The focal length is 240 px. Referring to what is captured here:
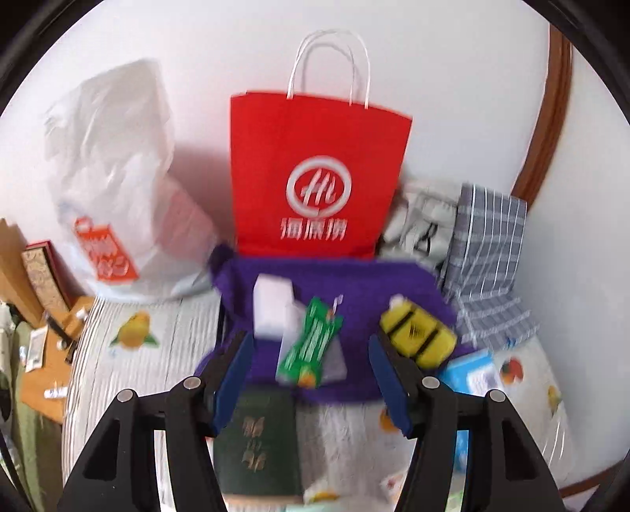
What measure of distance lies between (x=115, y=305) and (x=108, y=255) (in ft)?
0.467

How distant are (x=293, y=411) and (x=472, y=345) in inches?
11.55

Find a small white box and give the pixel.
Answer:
(272,303)

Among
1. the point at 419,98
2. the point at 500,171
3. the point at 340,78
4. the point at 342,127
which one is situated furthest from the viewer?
the point at 500,171

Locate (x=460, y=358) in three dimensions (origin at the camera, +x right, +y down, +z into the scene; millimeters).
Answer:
(197, 112, 261)

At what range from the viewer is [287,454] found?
16.8cm

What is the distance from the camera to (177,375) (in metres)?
0.255

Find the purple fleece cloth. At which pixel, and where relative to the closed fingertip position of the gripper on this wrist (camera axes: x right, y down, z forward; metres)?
[354, 284], offset (0.073, -0.018, 0.266)

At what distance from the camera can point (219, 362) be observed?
0.087 m

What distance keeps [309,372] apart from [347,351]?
0.069m

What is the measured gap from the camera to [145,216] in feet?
0.657

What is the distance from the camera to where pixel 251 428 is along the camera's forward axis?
0.591 ft

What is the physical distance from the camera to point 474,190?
29.8 cm

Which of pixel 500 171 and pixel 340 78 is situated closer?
pixel 340 78

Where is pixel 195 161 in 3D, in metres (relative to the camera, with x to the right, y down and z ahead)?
(-0.192, -0.188, 0.341)

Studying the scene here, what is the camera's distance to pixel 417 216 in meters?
0.378

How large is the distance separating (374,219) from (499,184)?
450 millimetres

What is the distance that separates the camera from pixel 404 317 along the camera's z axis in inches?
12.51

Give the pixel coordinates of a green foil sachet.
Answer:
[311,343]

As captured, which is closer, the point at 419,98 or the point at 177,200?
the point at 177,200
